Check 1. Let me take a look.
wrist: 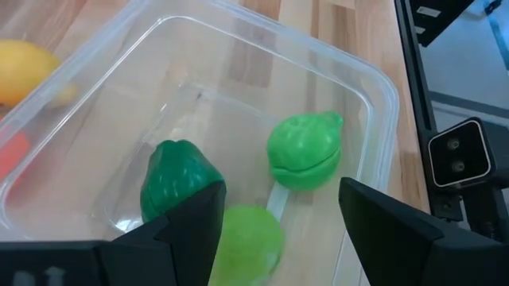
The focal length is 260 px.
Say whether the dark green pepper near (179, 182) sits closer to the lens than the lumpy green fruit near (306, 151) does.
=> yes
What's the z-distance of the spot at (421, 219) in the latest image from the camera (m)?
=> Roughly 0.067 meters from the viewpoint.
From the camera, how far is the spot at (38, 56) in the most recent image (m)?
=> Depth: 0.161 meters.
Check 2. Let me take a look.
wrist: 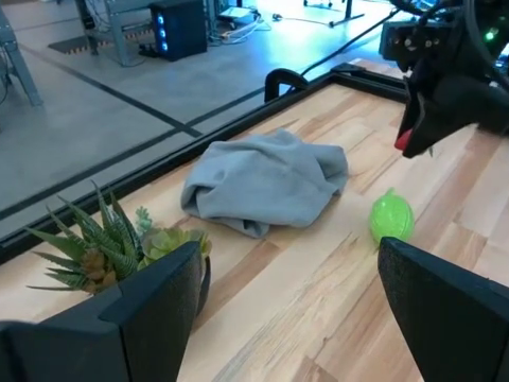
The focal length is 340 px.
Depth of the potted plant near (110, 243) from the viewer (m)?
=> The depth is 0.279 meters.
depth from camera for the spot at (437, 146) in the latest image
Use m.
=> It's about 0.576 meters away.
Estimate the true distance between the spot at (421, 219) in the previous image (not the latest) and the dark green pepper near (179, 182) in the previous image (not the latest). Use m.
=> Around 0.101 meters, point to point.
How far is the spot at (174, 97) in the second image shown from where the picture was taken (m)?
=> The camera is 2.800 meters from the spot at (174, 97) in the second image shown.
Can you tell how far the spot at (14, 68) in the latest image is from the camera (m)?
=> Roughly 2.561 meters.
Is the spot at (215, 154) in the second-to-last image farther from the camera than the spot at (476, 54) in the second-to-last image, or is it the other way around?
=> Farther: the spot at (476, 54) in the second-to-last image
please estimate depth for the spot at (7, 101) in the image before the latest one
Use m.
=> 0.160 meters.
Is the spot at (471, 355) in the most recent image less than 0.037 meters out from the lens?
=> no
